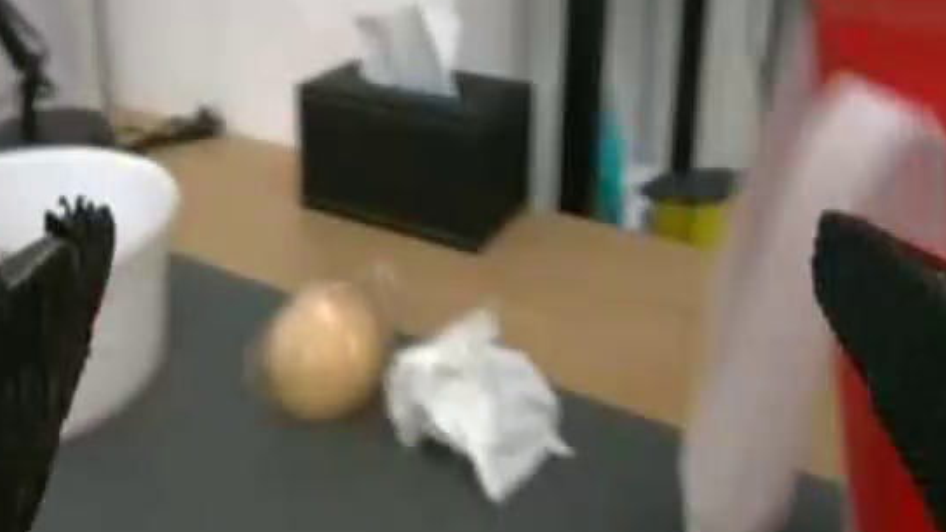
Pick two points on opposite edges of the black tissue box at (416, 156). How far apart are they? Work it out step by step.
Real span ≈ 22.1 cm
Opposite edges: (300, 146), (527, 167)
Span in pixels = √((527 - 300)² + (167 - 146)²) = 228 px
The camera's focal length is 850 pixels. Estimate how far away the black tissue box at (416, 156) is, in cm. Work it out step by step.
Depth = focal length × real span / span in pixels = 850 × 22.1 / 228 = 82.4 cm
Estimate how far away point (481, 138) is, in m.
0.74
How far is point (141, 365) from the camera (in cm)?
57.4
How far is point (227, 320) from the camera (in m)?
0.68
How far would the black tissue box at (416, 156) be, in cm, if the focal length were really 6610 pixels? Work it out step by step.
Depth = focal length × real span / span in pixels = 6610 × 22.1 / 228 = 640.7 cm
